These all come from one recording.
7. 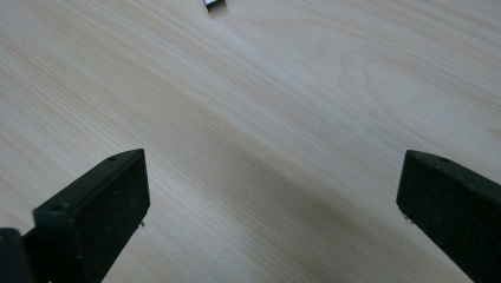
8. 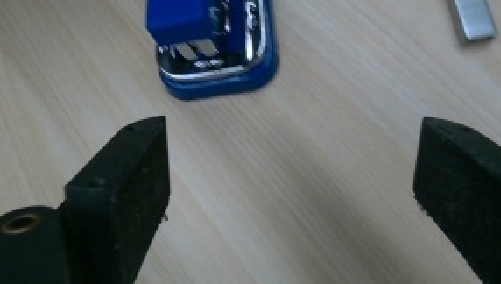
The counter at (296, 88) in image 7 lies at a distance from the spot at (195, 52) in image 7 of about 66 millimeters.
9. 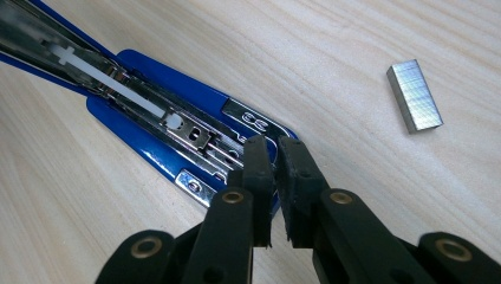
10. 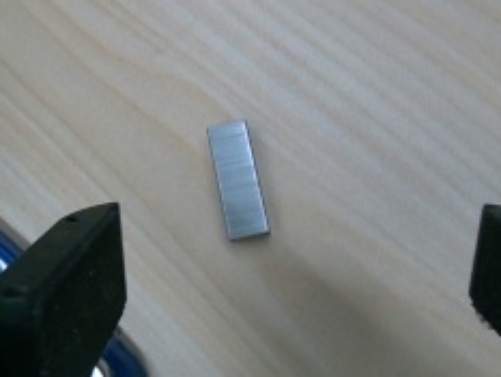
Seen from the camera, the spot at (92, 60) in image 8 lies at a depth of 206 millimeters.
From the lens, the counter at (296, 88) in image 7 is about 146 millimeters away.
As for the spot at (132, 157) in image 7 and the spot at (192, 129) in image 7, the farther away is the spot at (192, 129) in image 7.
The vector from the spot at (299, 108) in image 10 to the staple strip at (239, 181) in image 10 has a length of 33 millimeters.
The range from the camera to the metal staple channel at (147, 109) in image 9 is 139 millimeters.
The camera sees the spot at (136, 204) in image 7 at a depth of 83 millimeters.
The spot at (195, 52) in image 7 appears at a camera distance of 158 millimeters.
